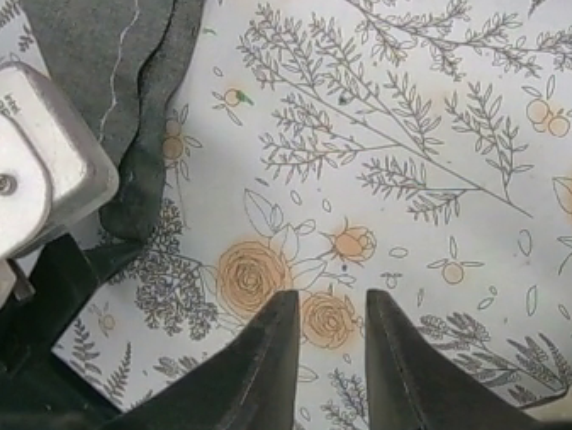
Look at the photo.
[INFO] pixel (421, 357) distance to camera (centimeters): 10
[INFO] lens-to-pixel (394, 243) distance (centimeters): 30
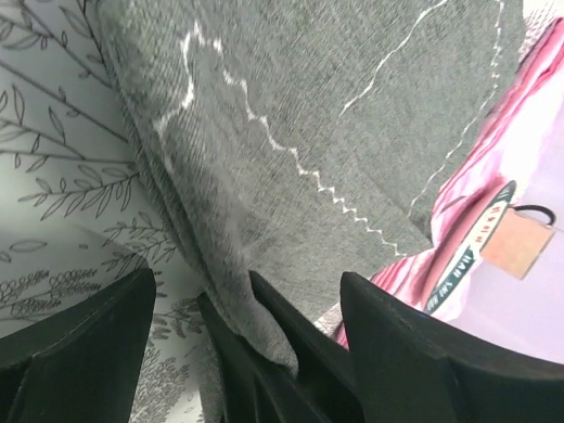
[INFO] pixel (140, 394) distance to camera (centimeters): 18
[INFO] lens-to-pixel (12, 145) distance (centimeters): 9
